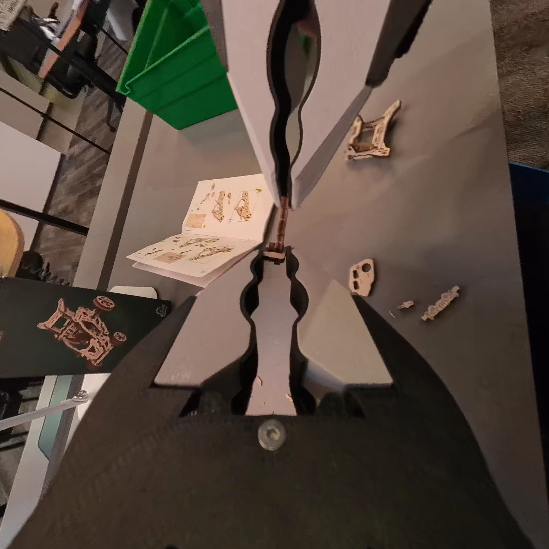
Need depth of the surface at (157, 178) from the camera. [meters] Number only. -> 0.446
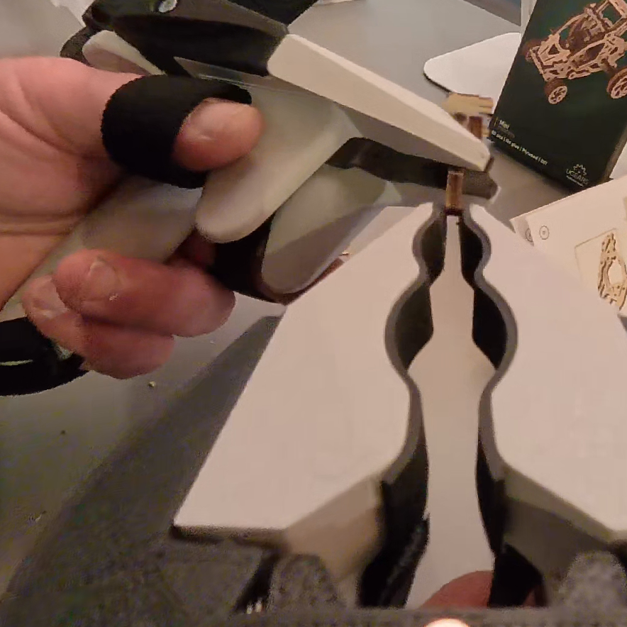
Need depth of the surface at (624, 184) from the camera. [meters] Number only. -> 0.262
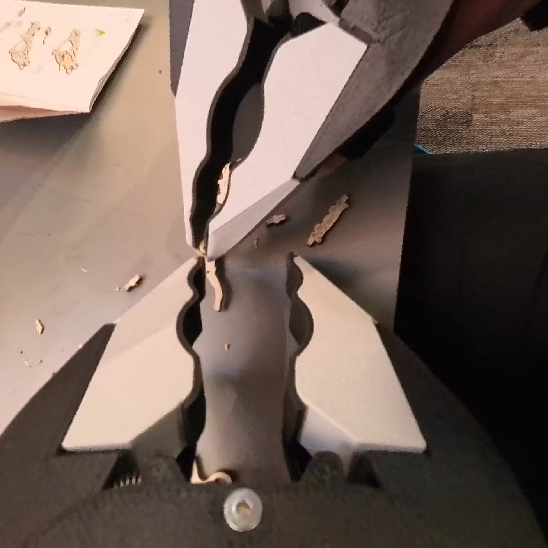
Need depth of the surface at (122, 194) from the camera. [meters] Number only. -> 0.193
